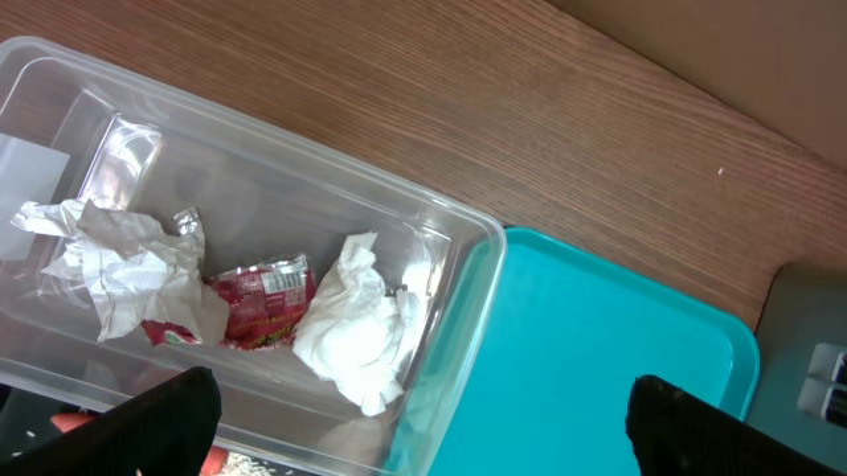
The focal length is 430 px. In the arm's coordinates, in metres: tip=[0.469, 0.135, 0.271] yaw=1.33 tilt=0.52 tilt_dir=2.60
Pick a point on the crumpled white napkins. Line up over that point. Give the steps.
Crumpled white napkins: pixel (356, 324)
Going straight down, the gripper lands at: (370, 293)
Error right in the picture ≈ -0.009 m
Error up in the picture ≈ -0.022 m
Picture right, in the arm's axes = (cos(yaw), sin(yaw)) = (cos(1.33), sin(1.33)) = (0.238, 0.971)
Picture up, in the arm's axes = (-sin(yaw), cos(yaw)) = (-0.971, 0.238)
Move = error right · picture right + error up · picture up = -0.009 · (0.238, 0.971) + (-0.022) · (-0.971, 0.238) = (0.019, -0.014) m
Goal = tip + move = (0.469, 0.135) + (0.019, -0.014) = (0.488, 0.121) m
Distance to move = √(0.019² + (-0.014)²) = 0.024 m
Lined up to begin with (within 0.02 m)? 0.024 ≥ 0.02, so no
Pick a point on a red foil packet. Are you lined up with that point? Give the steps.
Red foil packet: pixel (258, 303)
Going straight down, the gripper lands at: (370, 293)
Error right in the picture ≈ -0.085 m
Error up in the picture ≈ -0.010 m
Picture right, in the arm's axes = (cos(yaw), sin(yaw)) = (cos(1.33), sin(1.33)) = (0.238, 0.971)
Picture up, in the arm's axes = (-sin(yaw), cos(yaw)) = (-0.971, 0.238)
Move = error right · picture right + error up · picture up = -0.085 · (0.238, 0.971) + (-0.010) · (-0.971, 0.238) = (-0.011, -0.085) m
Goal = tip + move = (0.469, 0.135) + (-0.011, -0.085) = (0.458, 0.050) m
Distance to move = √((-0.011)² + (-0.085)²) = 0.086 m
Lined up (within 0.02 m)? 0.086 ≥ 0.02, so no
